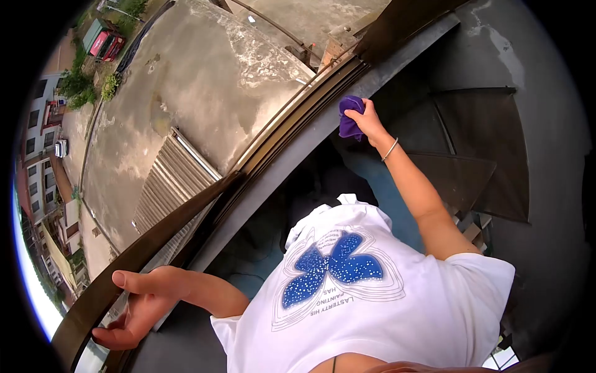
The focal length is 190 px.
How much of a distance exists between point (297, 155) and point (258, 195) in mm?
190

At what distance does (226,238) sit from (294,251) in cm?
46.3

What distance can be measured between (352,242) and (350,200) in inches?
7.85

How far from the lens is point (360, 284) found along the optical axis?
203 millimetres

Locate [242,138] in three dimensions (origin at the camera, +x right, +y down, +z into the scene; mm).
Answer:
(-1552, -1446, 4325)

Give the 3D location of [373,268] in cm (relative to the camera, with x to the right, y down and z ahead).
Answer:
(8.4, 8.6, 21.4)

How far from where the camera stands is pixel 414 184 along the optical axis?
34.8 centimetres

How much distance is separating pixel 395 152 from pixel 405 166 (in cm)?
3.6

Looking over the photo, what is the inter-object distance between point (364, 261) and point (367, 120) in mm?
313

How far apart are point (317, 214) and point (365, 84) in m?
0.459

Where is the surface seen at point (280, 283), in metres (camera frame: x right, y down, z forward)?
(-0.040, 0.132, 0.273)

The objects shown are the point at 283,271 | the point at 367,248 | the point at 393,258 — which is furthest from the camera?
the point at 283,271

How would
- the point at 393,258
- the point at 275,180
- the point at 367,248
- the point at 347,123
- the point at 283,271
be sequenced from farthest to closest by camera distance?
1. the point at 275,180
2. the point at 347,123
3. the point at 283,271
4. the point at 367,248
5. the point at 393,258

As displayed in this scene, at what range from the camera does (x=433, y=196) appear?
31.9cm

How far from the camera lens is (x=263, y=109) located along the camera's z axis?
13.713 feet

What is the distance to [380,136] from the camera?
0.383 metres

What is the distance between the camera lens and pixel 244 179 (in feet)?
2.005

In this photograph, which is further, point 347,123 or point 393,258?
point 347,123

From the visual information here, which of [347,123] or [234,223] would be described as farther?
[234,223]

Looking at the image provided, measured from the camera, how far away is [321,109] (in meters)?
0.553

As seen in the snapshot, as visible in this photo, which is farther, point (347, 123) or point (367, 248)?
point (347, 123)

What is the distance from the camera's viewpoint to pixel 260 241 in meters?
1.376

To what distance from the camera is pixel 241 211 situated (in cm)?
65.8
